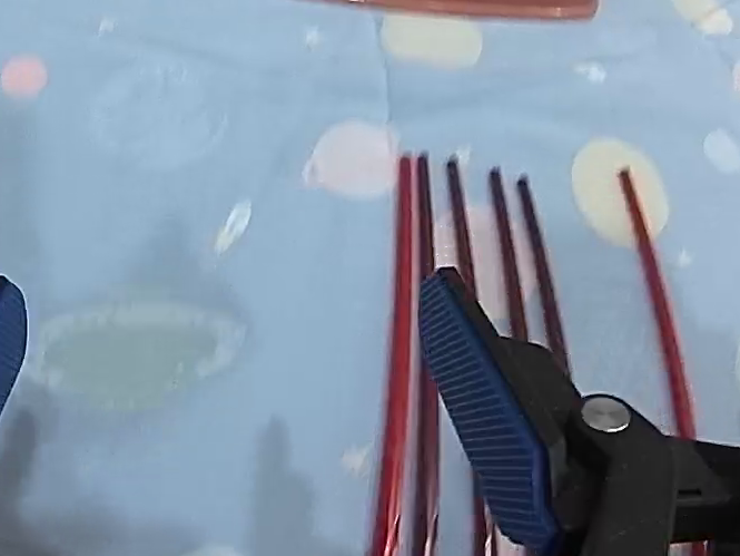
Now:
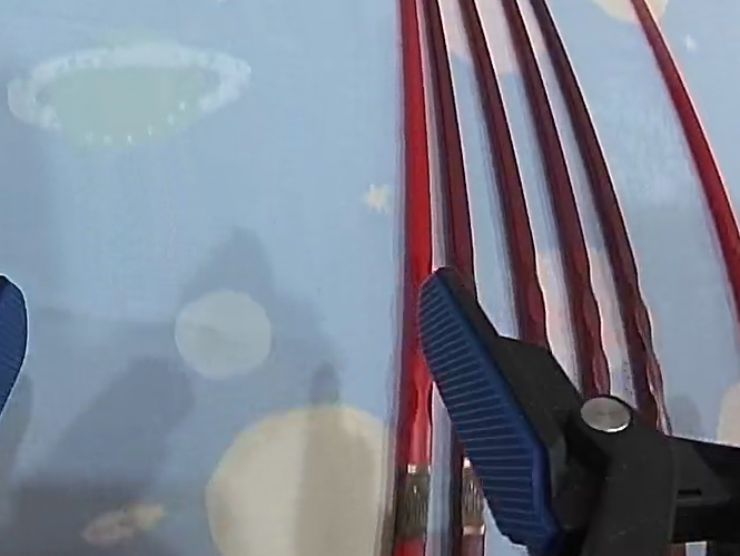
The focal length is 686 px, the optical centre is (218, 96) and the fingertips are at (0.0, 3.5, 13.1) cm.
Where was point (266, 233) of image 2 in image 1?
[252, 489]
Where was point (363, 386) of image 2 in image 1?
out of view
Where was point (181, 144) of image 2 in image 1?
[179, 407]
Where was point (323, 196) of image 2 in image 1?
[307, 455]
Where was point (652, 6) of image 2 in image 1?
[651, 221]
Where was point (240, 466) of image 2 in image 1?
out of view
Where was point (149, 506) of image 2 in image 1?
out of view
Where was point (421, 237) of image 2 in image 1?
[393, 499]
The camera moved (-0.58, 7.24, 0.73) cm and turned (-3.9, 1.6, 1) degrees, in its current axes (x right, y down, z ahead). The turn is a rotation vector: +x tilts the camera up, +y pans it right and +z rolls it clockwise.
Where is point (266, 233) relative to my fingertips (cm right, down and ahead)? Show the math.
Match in image 1: (252, 489)
Lens distortion: too large to triangulate
Depth ~ 18.7 cm
Right of the camera = (x - centre x) * depth / focal length = (266 - 218) * 18.7 / 686 = 1.3 cm
Down from the camera = (y - centre y) * depth / focal length = (233 - 96) * 18.7 / 686 = 3.7 cm
From the fingertips = (right, down, depth) - fingertips = (1.3, 3.7, 18.7) - (0.0, 3.5, 13.1) = (1.3, 0.2, 5.6) cm
Would closing now pinch that exact spot? no
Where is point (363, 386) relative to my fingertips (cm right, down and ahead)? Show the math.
Match in image 1: out of view, so can't triangulate
Depth ~ 16.3 cm
Right of the camera ~ 3.7 cm
Down from the camera ~ 7.5 cm
From the fingertips = (right, down, depth) - fingertips = (3.7, 7.5, 16.3) - (0.0, 3.5, 13.1) = (3.7, 4.0, 3.2) cm
Would closing now pinch that exact spot? no
